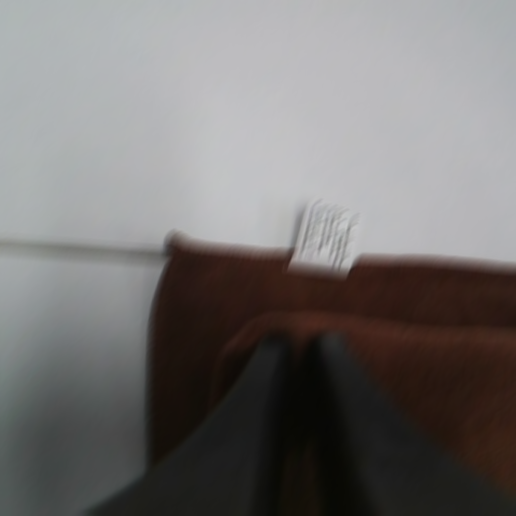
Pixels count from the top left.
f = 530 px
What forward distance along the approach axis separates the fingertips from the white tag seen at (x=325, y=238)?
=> 10.8 cm along the approach axis.
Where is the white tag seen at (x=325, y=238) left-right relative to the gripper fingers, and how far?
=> Should be 1.3 cm to the right.
